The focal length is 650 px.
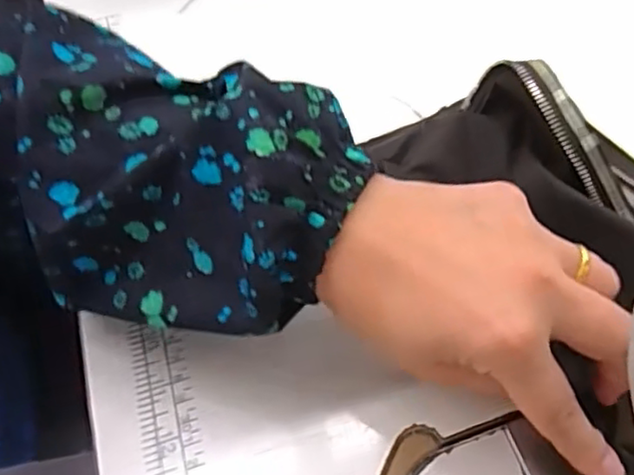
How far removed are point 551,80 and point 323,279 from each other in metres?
0.167

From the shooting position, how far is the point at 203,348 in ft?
1.037

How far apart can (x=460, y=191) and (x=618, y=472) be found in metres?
0.131

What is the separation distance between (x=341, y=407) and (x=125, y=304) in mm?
102

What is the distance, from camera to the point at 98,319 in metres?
0.326

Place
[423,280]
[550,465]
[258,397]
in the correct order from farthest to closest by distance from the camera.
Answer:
[258,397] > [550,465] > [423,280]

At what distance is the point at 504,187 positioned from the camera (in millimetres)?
257

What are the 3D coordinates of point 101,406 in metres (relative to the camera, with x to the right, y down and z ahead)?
(-0.093, 0.075, 0.305)

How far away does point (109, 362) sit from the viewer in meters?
0.316

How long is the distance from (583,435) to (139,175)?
0.197 m

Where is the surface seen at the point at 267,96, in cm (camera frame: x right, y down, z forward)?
(-1.8, -5.4, 25.1)

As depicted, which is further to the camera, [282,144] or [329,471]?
[329,471]

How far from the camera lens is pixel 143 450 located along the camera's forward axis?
0.291 m

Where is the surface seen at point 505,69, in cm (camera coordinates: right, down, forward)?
(10.4, -9.3, 34.4)

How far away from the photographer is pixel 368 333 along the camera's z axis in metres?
0.244

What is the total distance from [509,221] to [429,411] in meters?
0.097

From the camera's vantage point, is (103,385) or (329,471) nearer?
(329,471)

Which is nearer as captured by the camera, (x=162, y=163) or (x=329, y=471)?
(x=162, y=163)

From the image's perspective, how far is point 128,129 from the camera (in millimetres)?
271

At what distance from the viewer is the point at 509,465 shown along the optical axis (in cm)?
27.1

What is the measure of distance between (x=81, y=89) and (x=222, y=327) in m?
0.109

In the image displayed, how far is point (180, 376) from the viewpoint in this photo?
309mm

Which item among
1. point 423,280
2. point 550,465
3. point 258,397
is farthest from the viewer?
point 258,397
